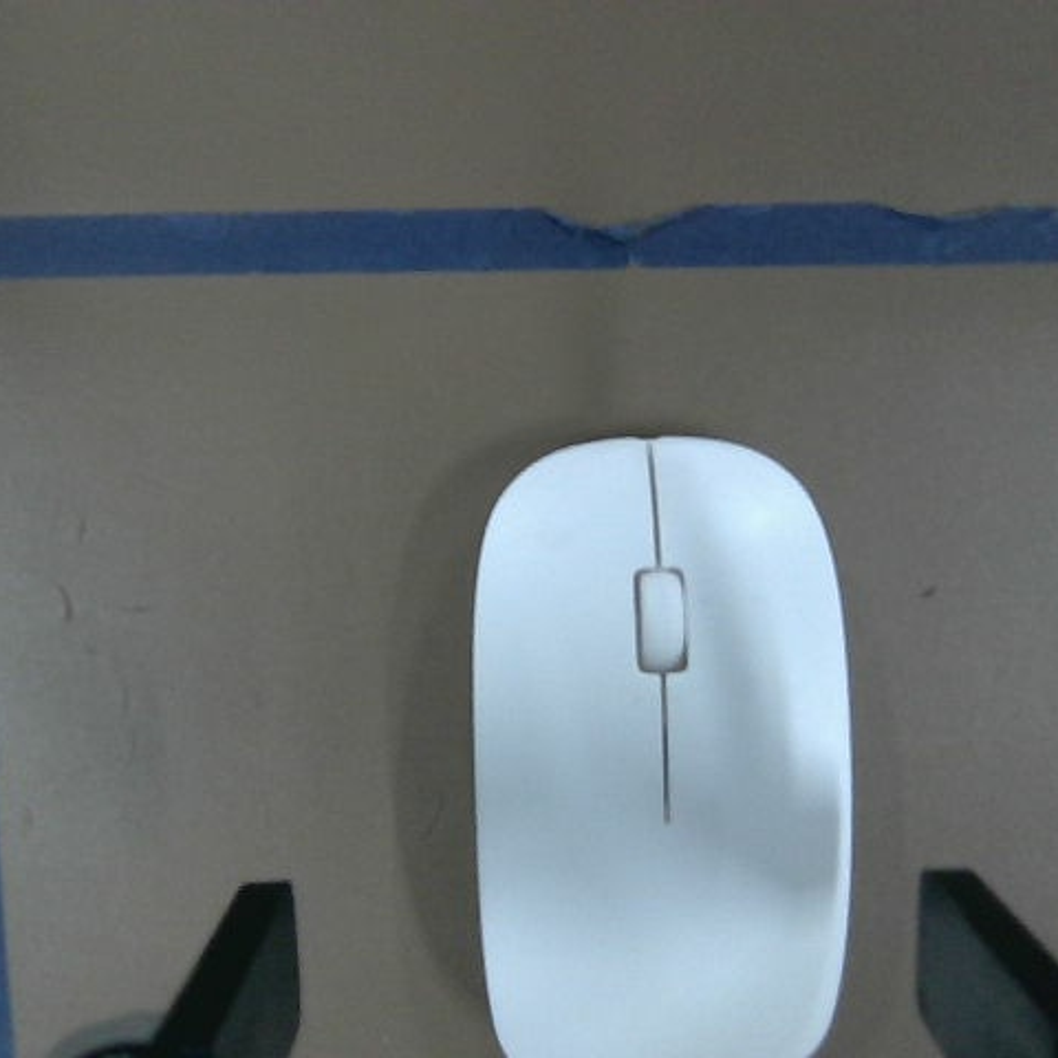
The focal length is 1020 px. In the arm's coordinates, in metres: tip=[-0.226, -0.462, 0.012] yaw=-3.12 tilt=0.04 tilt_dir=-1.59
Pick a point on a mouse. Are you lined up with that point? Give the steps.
Mouse: at (664, 754)
Where the gripper would land: (600, 900)
Offset right in the image ≈ 0.010 m
Offset up in the image ≈ 0.025 m
Image right, in the arm's axes = (cos(yaw), sin(yaw)) = (cos(-3.12), sin(-3.12)) = (-1.000, -0.022)
Image up, in the arm's axes = (-sin(yaw), cos(yaw)) = (0.022, -1.000)
Move = offset right · image right + offset up · image up = 0.010 · (-1.000, -0.022) + 0.025 · (0.022, -1.000) = (-0.009, -0.025) m
New position = tip + move = (-0.226, -0.462) + (-0.009, -0.025) = (-0.235, -0.487) m
Length of the move = √((-0.009)² + (-0.025)²) = 0.027 m
Lined up (within 0.02 m)? 0.027 ≥ 0.02, so no
